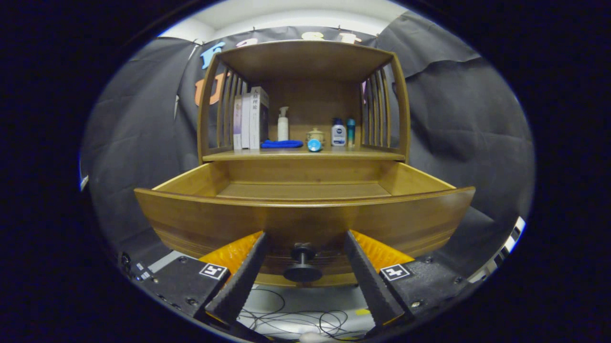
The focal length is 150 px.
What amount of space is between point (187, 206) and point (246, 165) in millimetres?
334

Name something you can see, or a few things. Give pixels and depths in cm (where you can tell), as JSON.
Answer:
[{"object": "folded blue cloth", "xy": [281, 143], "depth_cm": 53.0}, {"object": "small lidded ceramic jar", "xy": [315, 135], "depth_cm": 59.1}, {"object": "slim teal bottle", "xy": [351, 131], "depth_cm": 64.0}, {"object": "dark round knob", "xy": [302, 268]}, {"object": "cabinet", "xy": [305, 85], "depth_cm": 60.1}, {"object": "white pump bottle", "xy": [283, 124], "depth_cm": 58.7}]

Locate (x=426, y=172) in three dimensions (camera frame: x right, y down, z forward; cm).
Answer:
(72.6, -1.1, 75.9)

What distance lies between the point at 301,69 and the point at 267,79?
6.94 inches

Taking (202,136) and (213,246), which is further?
(202,136)

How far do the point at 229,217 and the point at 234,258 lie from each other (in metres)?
0.059

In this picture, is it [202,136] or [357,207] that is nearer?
[357,207]

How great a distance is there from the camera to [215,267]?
0.204ft

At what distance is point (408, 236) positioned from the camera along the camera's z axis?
0.502 feet

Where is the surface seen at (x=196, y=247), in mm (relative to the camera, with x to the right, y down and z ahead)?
(-163, 122, 148)

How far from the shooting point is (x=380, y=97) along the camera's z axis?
1.485 ft

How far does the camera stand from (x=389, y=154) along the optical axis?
38.0 centimetres

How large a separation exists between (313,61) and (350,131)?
1.251ft

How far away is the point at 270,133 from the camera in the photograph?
0.643 meters

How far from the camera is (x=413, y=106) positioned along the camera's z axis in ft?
2.520

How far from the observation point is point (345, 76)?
0.525m

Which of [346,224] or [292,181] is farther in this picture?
[292,181]

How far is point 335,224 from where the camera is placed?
140mm
